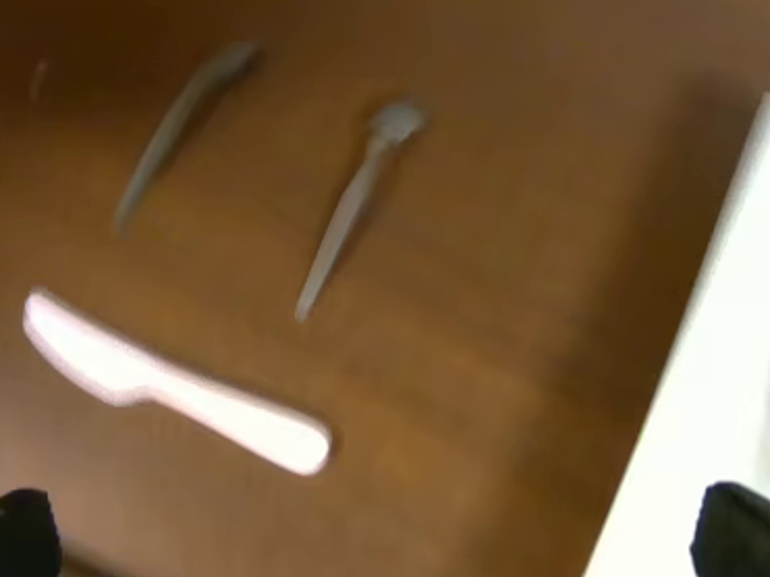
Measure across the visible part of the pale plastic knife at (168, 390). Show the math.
Real size ≈ 17.1 cm
Edge pixels: (24, 322), (322, 464)
Size in the image = sqrt((322 - 24)^2 + (464 - 322)^2) = 330 px
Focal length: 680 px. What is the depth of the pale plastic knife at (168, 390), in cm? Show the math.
Depth = focal length * real size / size in the image = 680 * 17.1 / 330 = 35.2 cm
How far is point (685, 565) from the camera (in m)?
0.310
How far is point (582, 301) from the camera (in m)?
0.353
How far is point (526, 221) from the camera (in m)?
0.368
